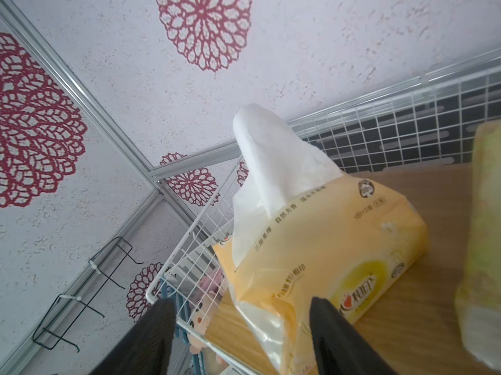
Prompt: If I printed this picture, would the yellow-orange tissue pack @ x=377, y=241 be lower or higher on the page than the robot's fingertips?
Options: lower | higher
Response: higher

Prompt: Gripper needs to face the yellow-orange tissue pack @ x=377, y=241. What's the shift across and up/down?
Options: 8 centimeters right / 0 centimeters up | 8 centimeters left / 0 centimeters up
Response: 8 centimeters right / 0 centimeters up

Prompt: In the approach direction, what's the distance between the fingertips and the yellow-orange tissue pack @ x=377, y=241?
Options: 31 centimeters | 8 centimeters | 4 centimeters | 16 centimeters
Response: 4 centimeters

